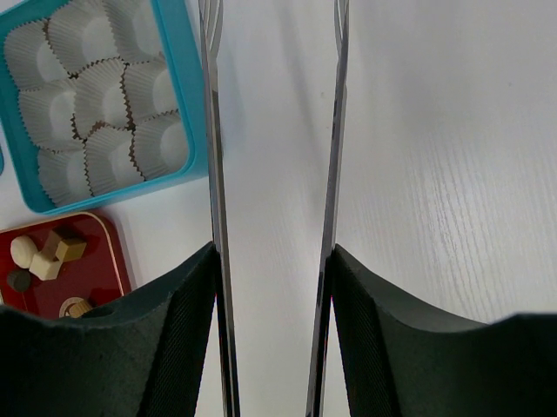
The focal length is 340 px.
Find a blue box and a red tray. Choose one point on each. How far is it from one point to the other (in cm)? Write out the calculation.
Blue box: pixel (192, 109), depth ≈ 27.6 cm
Red tray: pixel (96, 278), depth ≈ 36.9 cm
Offset in the image plane ≈ 20.4 cm
Depth offset = 36.9 − 27.6 = 9.3 cm
Straight-line distance = √(offset in the image plane² + depth offset²) = √(20.4² + 9.3²) = 22.4 cm
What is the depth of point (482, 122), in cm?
26.3
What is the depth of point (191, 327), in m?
0.093
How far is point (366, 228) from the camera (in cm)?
29.4
